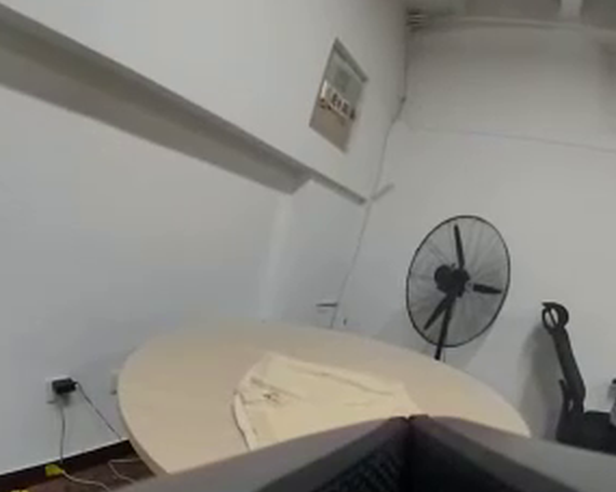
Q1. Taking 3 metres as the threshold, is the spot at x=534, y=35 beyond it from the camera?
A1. no

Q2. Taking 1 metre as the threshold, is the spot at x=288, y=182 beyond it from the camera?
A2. yes

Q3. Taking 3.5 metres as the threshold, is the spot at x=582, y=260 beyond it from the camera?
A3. no

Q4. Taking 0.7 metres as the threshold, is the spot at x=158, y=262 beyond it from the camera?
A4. yes

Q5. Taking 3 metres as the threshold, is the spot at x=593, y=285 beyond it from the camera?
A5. no

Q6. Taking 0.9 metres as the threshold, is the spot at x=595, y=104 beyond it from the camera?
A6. yes

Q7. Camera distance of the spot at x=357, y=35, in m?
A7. 1.83 metres

